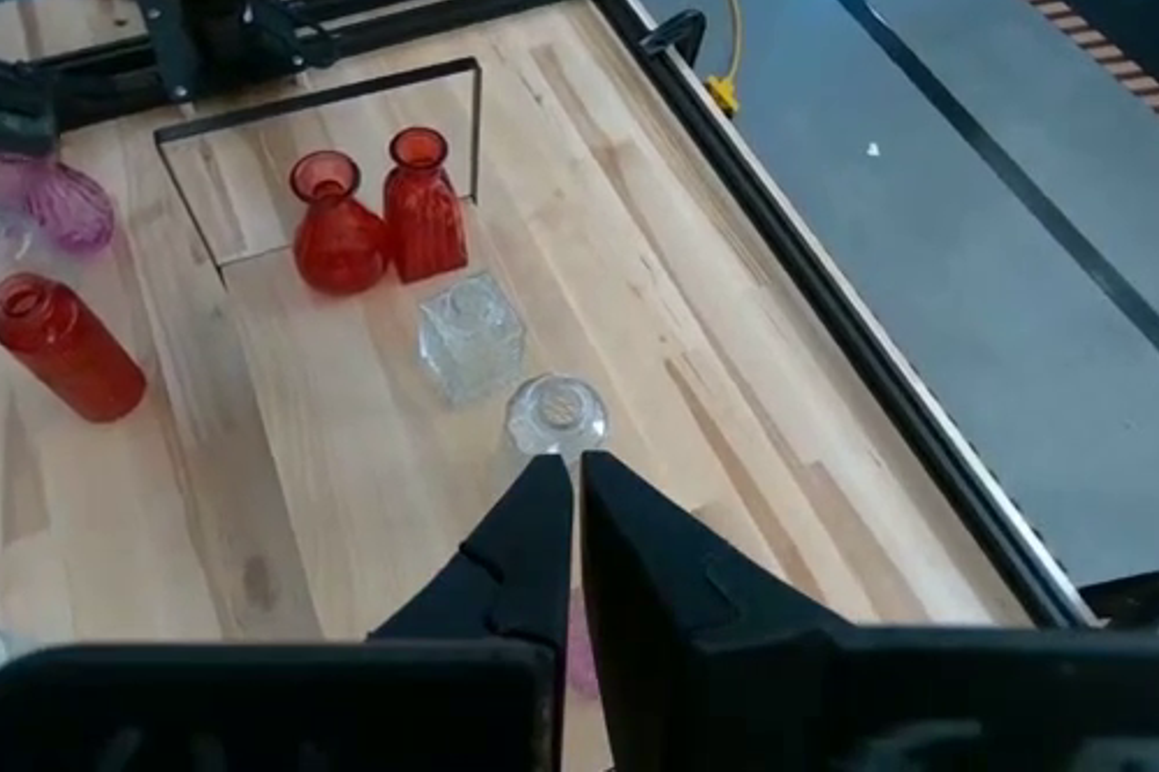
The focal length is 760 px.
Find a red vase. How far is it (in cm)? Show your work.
Pixel: (423, 205)
Edges: (385, 210), (455, 194)
Apparent span = √((455 − 385)² + (210 − 194)²) = 72 px
Physical span ≈ 4.8 cm
Depth = focal length × physical span ÷ apparent span = 760 × 4.8 ÷ 72 = 50.7 cm
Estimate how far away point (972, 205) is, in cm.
180.2
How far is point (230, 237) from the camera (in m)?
0.618
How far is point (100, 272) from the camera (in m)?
0.598
